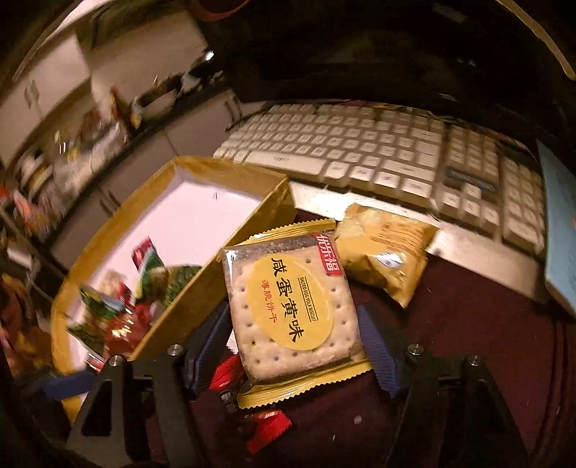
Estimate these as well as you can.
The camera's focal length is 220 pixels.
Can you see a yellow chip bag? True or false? true
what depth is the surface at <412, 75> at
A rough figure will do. 6 inches or so.
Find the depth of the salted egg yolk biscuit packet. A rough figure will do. It's roughly 4 inches from the lens.
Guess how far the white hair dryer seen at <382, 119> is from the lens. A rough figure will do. I can't find the white hair dryer in this picture.
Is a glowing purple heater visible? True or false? false
